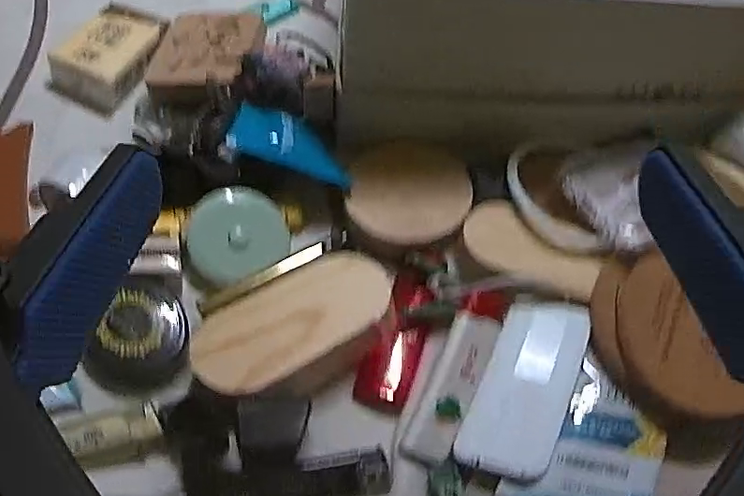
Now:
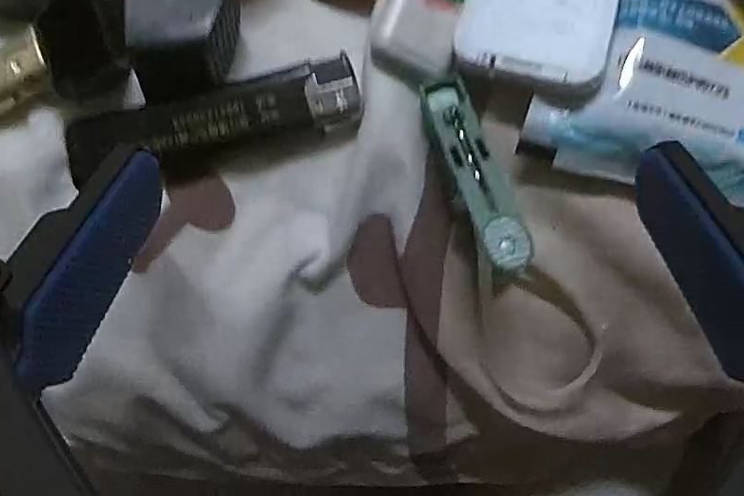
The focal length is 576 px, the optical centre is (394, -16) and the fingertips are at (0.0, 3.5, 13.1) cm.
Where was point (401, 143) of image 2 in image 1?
out of view
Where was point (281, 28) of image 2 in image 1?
[333, 420]
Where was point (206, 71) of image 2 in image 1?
[290, 458]
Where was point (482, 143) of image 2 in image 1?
out of view
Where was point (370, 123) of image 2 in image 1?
[395, 489]
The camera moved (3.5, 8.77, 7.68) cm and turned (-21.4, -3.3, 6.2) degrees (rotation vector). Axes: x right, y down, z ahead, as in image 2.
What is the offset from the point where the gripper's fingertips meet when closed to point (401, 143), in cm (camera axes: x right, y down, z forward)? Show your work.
Same point in image 1: out of view, so can't triangulate
Depth ≈ 13.9 cm
Right of the camera = (x − centre x) × depth / focal length = (401 − 394) × 13.9 / 576 = 0.2 cm
Down from the camera = (y − centre y) × depth / focal length = (143 − (-16)) × 13.9 / 576 = 3.8 cm
From the fingertips = (right, down, depth) − fingertips = (0.2, 3.8, 13.9) − (0.0, 3.5, 13.1) = (0.2, 0.3, 0.8) cm
Between the fingers? maybe
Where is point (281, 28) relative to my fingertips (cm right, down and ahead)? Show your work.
Same point in image 1: (333, 420)
Lens distortion: significant, but it mostly cancels in the depth
Corrected for the turn = (333, 420) rotated by (21.4, 3.3, -6.2) degrees = (403, 147)
Disparity in x = 403 − 281 = 122 px
Pixels from centre = 403 − 394 = 9 px
Depth = (focal length × move right − pixels from centre × move ahead) / disparity = (576 × 3.5 − 9 × 7.68) / 122 = (2016 − 69.12) / 122 = 1946.88 / 122 = 16.0 cm
Right of the camera = (x − centre x) × depth / focal length = (281 − 394) × 16.0 / 576 = -3.1 cm
Down from the camera = (y − centre y) × depth / focal length = (28 − (-16)) × 16.0 / 576 = 1.2 cm
From the fingertips = (right, down, depth) − fingertips = (-3.1, 1.2, 16.0) − (0.0, 3.5, 13.1) = (-3.1, -2.3, 2.9) cm
Between the fingers? no
